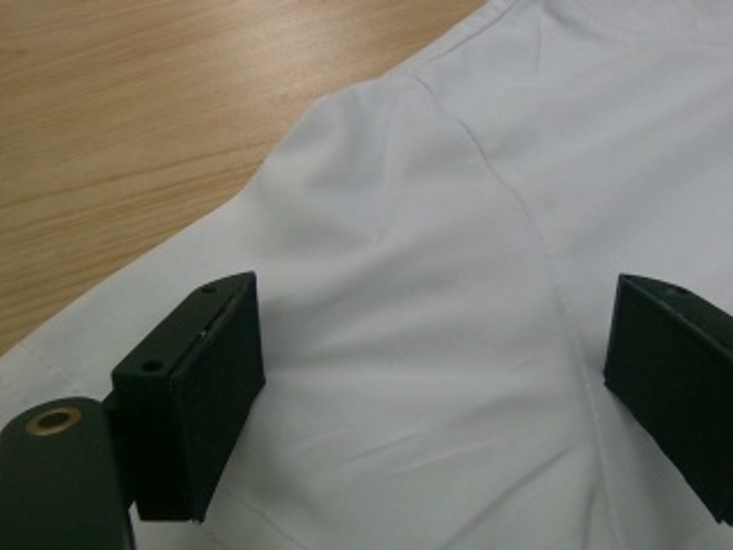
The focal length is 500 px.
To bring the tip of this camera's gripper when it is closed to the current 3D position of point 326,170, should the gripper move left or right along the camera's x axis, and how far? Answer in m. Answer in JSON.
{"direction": "left", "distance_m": 0.026}

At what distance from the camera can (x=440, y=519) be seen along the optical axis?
89 millimetres

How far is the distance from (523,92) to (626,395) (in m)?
0.093

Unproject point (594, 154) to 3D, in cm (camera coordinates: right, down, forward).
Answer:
(6.2, -3.3, 13.1)

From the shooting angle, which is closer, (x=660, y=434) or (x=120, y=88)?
(x=660, y=434)

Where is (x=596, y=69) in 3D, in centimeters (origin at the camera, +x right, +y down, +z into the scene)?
(7.0, -6.3, 14.8)

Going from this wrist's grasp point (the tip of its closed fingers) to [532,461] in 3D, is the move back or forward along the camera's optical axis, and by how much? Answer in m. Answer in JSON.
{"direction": "back", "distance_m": 0.020}

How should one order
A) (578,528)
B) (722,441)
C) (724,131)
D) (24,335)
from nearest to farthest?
1. (722,441)
2. (578,528)
3. (24,335)
4. (724,131)

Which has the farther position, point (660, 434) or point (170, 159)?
point (170, 159)

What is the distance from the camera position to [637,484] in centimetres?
9.0

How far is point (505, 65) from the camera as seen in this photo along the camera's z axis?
5.92 inches

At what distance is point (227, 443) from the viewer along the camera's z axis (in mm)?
79

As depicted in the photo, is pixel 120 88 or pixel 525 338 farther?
pixel 120 88

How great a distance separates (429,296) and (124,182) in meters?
0.085

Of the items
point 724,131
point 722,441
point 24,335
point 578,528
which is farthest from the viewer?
point 724,131

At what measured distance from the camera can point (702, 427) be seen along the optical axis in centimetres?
6.4

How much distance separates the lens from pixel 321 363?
10.5 centimetres

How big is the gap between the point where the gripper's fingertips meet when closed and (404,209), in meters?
0.027

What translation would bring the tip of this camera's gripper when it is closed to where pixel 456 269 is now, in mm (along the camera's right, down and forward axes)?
(6, -9, 2)

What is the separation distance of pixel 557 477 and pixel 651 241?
62 mm

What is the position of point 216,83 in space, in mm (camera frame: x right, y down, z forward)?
(-45, -57, 151)

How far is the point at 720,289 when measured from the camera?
109 mm

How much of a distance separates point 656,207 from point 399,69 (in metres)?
0.083

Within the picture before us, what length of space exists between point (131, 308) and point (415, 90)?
0.097 metres

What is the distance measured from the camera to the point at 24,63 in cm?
15.9

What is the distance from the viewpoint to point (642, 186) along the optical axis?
0.410 ft

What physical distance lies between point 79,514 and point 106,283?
80 millimetres
